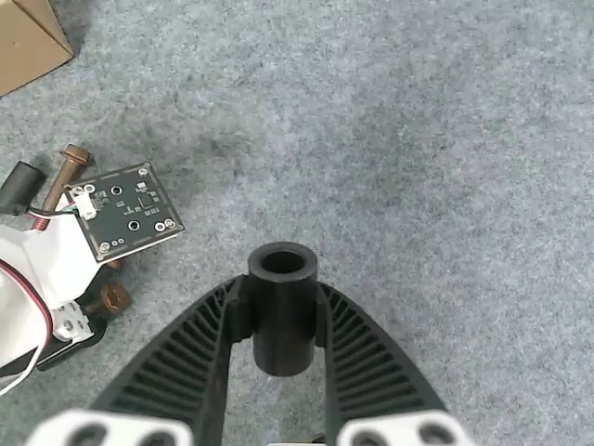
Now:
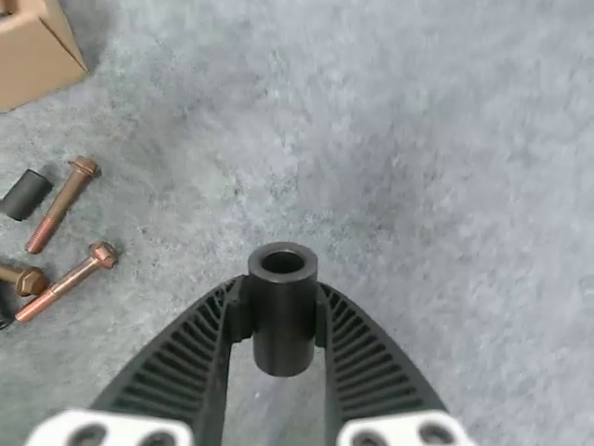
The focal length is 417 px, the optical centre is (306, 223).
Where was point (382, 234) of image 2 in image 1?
[390, 211]
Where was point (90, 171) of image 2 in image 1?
[83, 160]
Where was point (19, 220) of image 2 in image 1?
[16, 215]
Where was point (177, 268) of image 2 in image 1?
[180, 255]
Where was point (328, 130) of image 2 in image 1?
[328, 102]
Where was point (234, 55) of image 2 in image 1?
[225, 26]
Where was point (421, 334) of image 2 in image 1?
[434, 311]
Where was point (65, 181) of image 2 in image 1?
[58, 171]
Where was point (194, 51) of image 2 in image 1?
[182, 25]
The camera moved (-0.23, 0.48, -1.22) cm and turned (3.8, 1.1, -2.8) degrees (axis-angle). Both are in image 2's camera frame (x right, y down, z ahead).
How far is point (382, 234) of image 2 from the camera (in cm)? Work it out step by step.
In image 1: (390, 211)
Lens distortion: small
Without the rotation = (390, 211) rotated by (-3.8, -1.1, 2.8) degrees = (382, 243)
Shift in y = 243 - 234 = 9 px, too small to triangulate
Estimated depth ≈ 30.0 cm
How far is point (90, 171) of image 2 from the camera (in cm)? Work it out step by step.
In image 1: (83, 160)
Lens distortion: small
Without the rotation = (83, 160) rotated by (-3.8, -1.1, 2.8) degrees = (77, 177)
Shift in x = 77 - 90 = -13 px
Pixels from centre = 77 - 306 = -229 px
Depth = (focal length × move right - pixels from centre × move ahead) / shift = (417 × (-0.23) - (-229) × (-1.22)) / (-13) = (-95.91 - 279.38) / (-13) = -375.29 / (-13) = 28.9 cm
